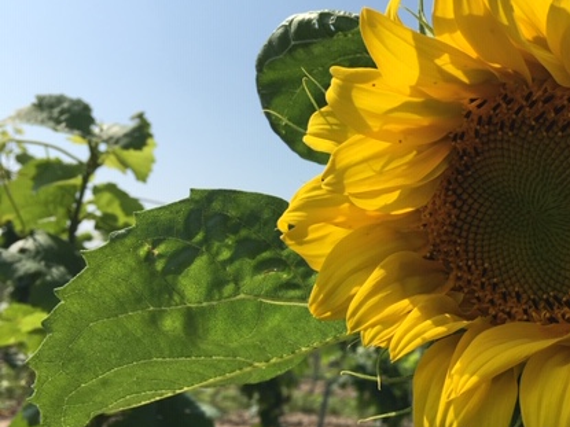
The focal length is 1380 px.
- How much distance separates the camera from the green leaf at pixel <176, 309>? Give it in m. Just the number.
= 0.493
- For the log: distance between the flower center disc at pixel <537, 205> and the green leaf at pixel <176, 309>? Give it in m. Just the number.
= 0.141
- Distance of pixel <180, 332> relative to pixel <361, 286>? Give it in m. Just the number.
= 0.067
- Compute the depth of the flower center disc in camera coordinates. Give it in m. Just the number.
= 0.527
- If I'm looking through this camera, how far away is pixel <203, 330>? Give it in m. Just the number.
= 0.497
